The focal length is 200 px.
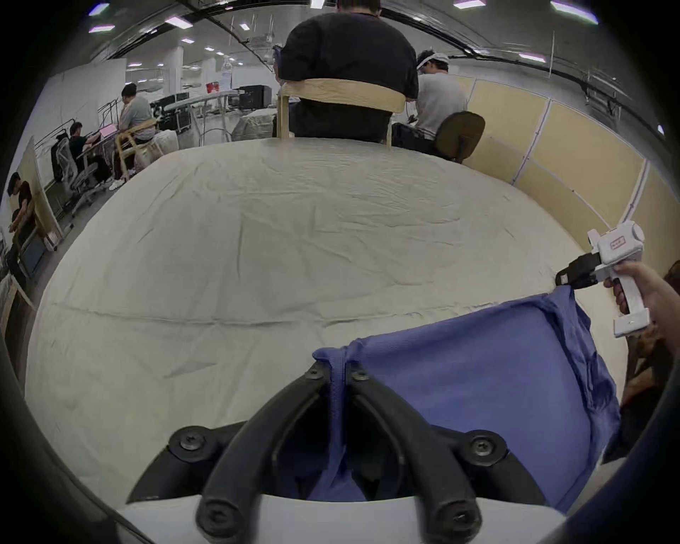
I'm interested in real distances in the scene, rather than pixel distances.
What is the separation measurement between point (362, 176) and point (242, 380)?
408mm

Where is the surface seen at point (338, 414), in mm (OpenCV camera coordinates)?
(-1, 70, 84)

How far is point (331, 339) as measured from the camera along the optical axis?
0.158m

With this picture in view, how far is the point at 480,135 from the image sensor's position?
971 mm

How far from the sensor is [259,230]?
234 millimetres

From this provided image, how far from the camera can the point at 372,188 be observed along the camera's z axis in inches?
13.99

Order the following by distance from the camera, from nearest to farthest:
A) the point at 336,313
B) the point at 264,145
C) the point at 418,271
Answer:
1. the point at 336,313
2. the point at 418,271
3. the point at 264,145

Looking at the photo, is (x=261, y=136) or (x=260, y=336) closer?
(x=260, y=336)

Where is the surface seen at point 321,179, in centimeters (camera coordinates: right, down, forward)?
(-3.7, -18.0, 35.8)

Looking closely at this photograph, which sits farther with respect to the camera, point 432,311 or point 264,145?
point 264,145

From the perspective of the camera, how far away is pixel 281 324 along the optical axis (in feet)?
0.526

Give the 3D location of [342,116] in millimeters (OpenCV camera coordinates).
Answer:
(9, -592, 612)

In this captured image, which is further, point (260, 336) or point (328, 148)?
point (328, 148)

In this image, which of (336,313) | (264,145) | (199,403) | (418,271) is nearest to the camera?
(199,403)

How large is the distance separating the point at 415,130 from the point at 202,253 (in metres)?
1.510

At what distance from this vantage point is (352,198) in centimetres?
31.6

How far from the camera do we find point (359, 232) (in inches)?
10.09

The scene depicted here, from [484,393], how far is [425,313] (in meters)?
0.096

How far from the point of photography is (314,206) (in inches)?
11.26

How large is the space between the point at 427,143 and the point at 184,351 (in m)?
1.544

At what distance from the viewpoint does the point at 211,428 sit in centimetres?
9.5

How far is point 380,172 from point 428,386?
17.67 inches

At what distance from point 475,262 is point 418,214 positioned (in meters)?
0.125
